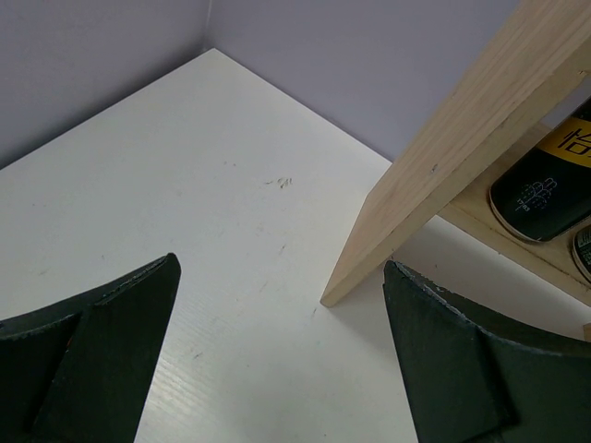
Tell me the sideways offset of the can at column 545, row 185 relative to the end effector. I need it in mm. Leave out the unit. Use signs: + is left. Answer: -161
Compute the distance along the gripper's forward axis from the finger tips to the can at column 545, row 185. I need it in mm. Leave out the unit. Answer: 81
